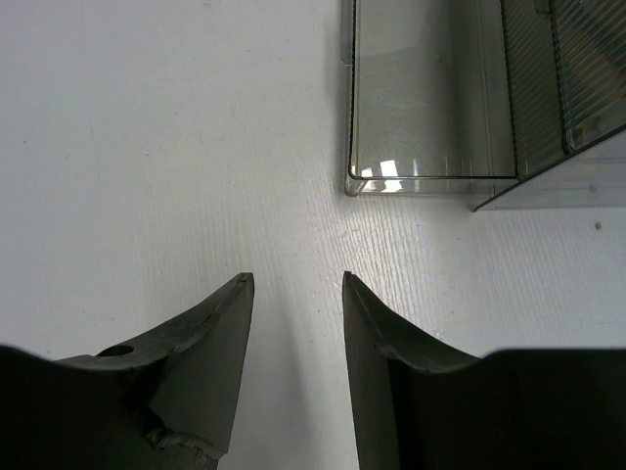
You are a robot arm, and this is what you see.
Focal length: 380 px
**The spot at (44, 354) — depth? Answer in inches.**
Roughly 11.2 inches from the viewpoint.

**From where the camera stands, is the spot at (517, 50) or the spot at (605, 220) closer?**
It's the spot at (517, 50).

**Let me know the depth of the spot at (343, 151). Answer in inches.**
I'd estimate 12.2 inches.

